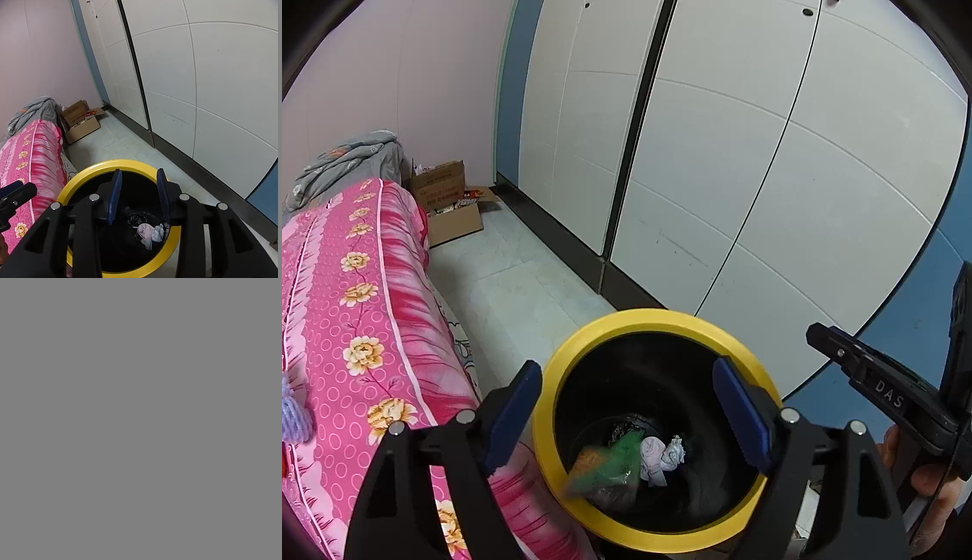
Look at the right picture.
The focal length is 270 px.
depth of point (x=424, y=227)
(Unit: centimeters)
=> 51.5 cm
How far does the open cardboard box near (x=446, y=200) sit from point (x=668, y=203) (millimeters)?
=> 1151 mm
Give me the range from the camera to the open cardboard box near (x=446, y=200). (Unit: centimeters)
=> 108.4 cm
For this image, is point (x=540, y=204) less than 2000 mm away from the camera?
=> Yes
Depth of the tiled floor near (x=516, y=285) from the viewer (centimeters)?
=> 103.5 cm
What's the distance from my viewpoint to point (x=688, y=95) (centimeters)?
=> 48.9 cm
